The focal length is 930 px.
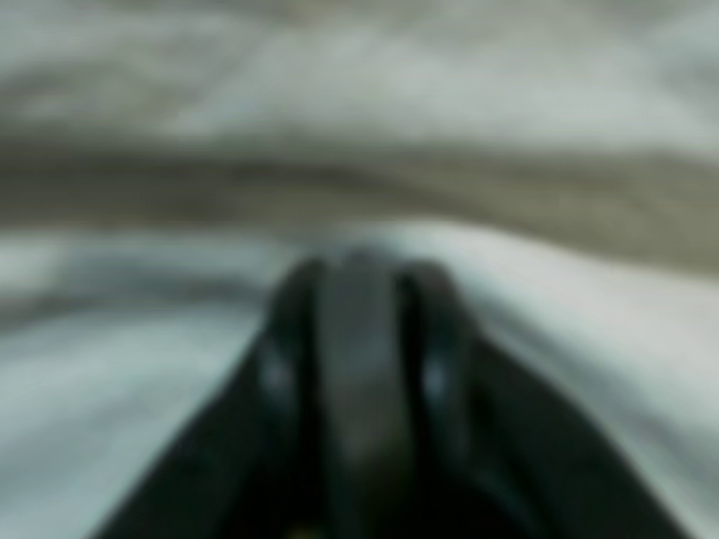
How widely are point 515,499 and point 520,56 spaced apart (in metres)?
0.061

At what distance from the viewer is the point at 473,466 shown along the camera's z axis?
0.283ft

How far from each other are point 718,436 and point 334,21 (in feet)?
0.227

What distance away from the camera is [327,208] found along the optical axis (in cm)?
12.1

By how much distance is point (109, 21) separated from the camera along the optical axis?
0.392 ft

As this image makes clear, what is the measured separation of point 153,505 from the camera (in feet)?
0.255

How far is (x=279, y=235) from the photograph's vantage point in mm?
119

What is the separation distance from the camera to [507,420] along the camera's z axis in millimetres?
87

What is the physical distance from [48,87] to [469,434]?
6.8 centimetres

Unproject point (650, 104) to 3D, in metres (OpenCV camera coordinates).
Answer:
(0.036, -0.020, 0.116)

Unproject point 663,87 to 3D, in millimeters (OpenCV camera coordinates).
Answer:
(37, -22, 117)

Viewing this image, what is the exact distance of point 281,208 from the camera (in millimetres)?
121

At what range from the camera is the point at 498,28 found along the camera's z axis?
0.119 m

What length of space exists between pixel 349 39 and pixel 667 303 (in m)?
0.051

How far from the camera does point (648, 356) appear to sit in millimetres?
113

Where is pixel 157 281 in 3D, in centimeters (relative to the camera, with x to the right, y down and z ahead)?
(-2.5, 0.2, 11.8)
